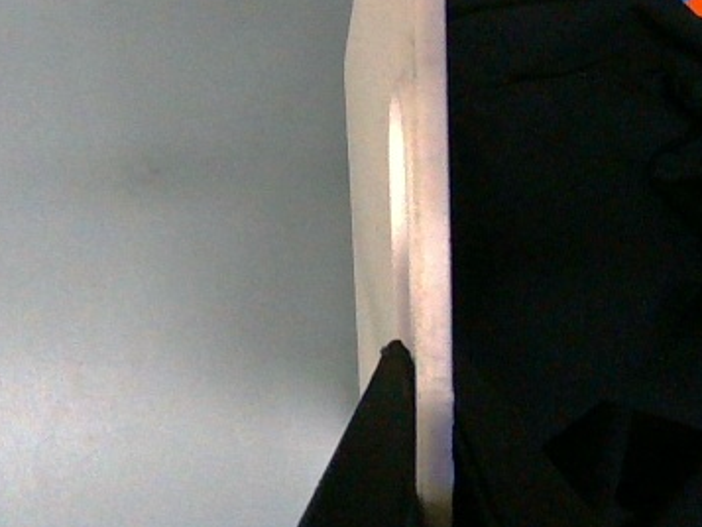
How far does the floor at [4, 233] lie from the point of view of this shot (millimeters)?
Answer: 324 millimeters
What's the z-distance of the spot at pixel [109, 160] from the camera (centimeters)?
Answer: 32.8 centimeters
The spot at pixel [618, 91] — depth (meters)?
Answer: 0.283 meters
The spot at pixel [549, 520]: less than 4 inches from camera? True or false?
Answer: true
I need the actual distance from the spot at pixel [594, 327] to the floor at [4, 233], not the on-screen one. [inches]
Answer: 9.3 inches
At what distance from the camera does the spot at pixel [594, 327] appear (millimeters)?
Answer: 272 millimeters
